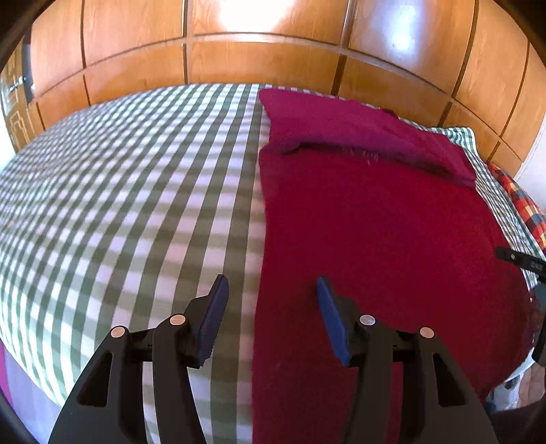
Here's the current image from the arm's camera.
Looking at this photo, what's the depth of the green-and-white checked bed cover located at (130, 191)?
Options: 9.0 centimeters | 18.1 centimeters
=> 18.1 centimeters
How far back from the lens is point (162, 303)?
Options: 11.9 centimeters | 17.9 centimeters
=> 11.9 centimeters
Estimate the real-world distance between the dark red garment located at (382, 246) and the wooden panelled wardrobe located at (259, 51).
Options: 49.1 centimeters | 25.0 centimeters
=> 49.1 centimeters
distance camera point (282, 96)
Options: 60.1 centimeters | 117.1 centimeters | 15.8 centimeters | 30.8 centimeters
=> 30.8 centimeters
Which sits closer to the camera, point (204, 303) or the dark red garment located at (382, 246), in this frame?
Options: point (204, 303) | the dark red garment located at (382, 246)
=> point (204, 303)
